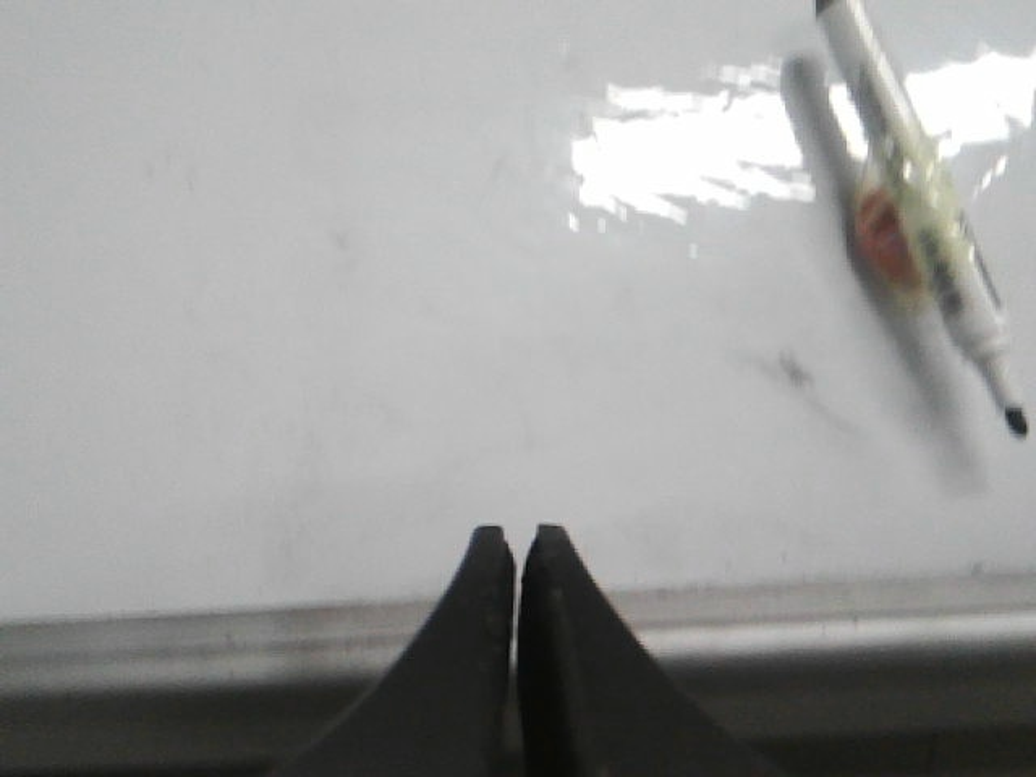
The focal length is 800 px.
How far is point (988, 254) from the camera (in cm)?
24.4
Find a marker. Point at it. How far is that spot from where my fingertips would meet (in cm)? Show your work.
Where the fingertips would meet: pixel (516, 583), depth ≈ 11.6 cm
Marker: pixel (918, 182), depth ≈ 22.5 cm
Ahead = object depth − fingertip depth = 22.5 − 11.6 = 10.9 cm
Right of the fingertips ≈ 11.2 cm
Down from the fingertips ≈ -8.2 cm
Straight-line distance = √(ahead² + right² + down²) = √(10.9² + 11.2² + (-8.2)²) = 17.6 cm
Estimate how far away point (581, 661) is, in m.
0.078
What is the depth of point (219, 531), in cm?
23.3
